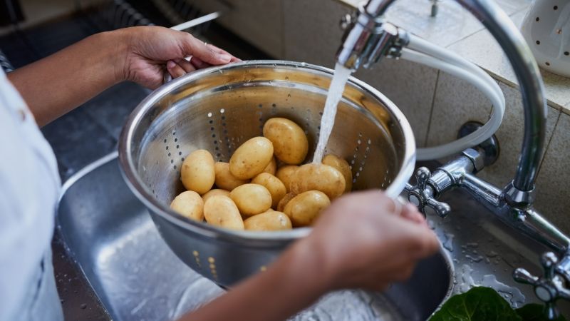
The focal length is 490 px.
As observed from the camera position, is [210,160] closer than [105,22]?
Yes

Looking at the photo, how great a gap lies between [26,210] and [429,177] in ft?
1.54

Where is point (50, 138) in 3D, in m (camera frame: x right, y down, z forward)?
(-0.49, -0.05, 1.03)

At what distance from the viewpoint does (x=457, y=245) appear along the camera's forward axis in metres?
0.79

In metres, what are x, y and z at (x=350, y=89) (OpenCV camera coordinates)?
(0.08, -0.08, 0.59)

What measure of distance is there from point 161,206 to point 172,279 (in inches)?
17.4

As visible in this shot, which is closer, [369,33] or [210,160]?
[369,33]

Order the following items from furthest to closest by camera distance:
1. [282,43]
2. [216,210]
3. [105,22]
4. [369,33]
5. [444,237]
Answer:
[105,22] → [282,43] → [444,237] → [216,210] → [369,33]

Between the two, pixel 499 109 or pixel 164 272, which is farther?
pixel 164 272

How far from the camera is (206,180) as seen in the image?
0.62m

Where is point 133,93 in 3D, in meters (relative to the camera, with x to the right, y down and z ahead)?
(-0.35, -0.15, 1.14)

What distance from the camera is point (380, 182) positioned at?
1.90ft

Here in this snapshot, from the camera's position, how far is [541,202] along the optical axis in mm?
739

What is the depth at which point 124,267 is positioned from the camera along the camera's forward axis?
2.85 ft

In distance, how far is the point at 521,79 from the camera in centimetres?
48

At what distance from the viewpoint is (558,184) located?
70 centimetres

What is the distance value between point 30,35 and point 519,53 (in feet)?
4.15

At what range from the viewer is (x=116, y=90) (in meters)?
1.15

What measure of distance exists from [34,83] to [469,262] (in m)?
0.69

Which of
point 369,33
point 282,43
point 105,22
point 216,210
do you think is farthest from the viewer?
point 105,22

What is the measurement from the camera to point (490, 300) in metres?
0.62

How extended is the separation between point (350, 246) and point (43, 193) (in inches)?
9.7

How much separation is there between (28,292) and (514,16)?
834 mm
